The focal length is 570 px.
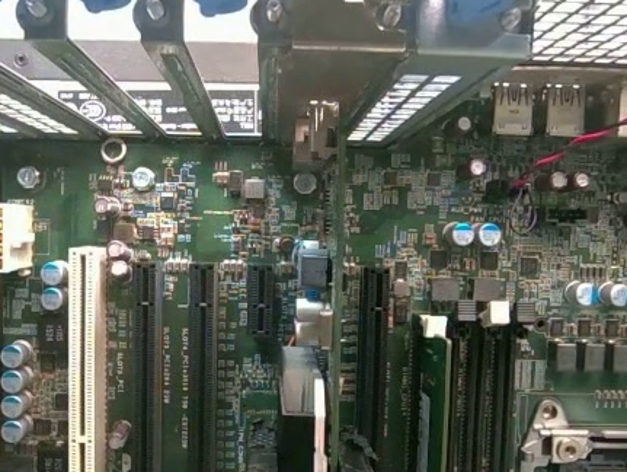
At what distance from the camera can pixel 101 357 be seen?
0.20 metres

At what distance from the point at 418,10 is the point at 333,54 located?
0.052 feet

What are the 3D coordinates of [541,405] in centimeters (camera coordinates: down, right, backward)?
(6.3, 8.4, -21.5)

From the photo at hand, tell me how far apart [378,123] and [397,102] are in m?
0.03

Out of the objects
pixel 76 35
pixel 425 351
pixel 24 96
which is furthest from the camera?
pixel 425 351

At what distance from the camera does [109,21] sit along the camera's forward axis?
0.10 meters

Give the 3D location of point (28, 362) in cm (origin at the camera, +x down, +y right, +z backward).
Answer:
(4.6, -10.4, -19.9)

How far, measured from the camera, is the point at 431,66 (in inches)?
4.32

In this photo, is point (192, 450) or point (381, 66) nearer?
point (381, 66)

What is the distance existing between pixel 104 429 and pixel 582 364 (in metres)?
0.18

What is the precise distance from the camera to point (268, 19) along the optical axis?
0.328 ft

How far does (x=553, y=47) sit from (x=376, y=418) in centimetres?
13.3

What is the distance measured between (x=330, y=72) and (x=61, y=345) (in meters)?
0.15

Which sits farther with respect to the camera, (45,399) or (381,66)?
(45,399)

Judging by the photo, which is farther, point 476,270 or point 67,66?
point 476,270

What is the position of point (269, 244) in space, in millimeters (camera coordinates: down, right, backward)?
(3, -16, -208)

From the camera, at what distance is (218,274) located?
207 millimetres

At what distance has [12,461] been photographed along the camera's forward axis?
0.634 ft

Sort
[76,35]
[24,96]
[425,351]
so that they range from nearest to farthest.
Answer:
[76,35], [24,96], [425,351]

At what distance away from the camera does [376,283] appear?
8.20 inches

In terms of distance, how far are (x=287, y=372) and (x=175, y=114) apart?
0.08 metres

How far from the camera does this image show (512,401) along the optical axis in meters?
0.21

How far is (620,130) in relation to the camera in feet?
0.62
